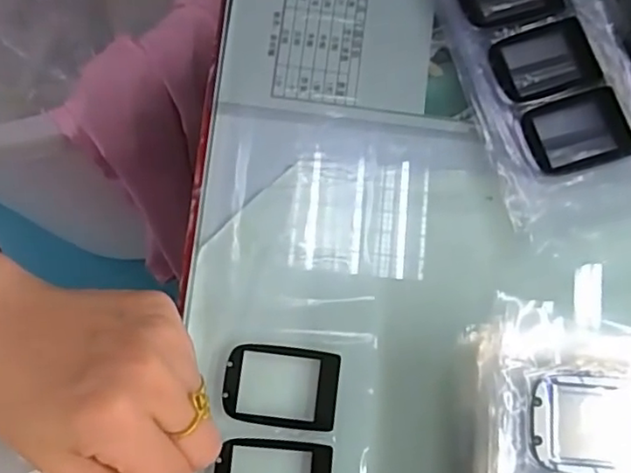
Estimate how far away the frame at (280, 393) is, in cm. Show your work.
Endpoints: (222, 387), (337, 387)
Actual span ~ 5.2 cm
Apparent span = 337 - 222 = 115 px
Focal length ~ 610 px
Depth = focal length * actual span / apparent span = 610 * 5.2 / 115 = 27.6 cm
